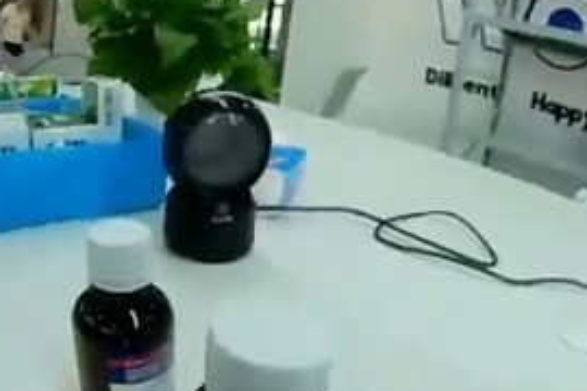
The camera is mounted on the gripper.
If a fog effect that thickens with distance were added to this image, which of the black dome-shaped barcode scanner near x=218, y=142 or the green plant near x=175, y=33 would stay more clearly visible? Return JSON.
=> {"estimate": "the black dome-shaped barcode scanner"}
If the green plant near x=175, y=33 were perfectly sharp in this shot, would any blur on the black dome-shaped barcode scanner near x=218, y=142 come from it being behind the focus or in front of the focus? Return JSON.
=> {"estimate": "in front of the focus"}
If the image were rotated a full 360 degrees, which side would the blue plastic bin near x=5, y=190 be on, right or left? Return JSON.
=> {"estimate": "left"}
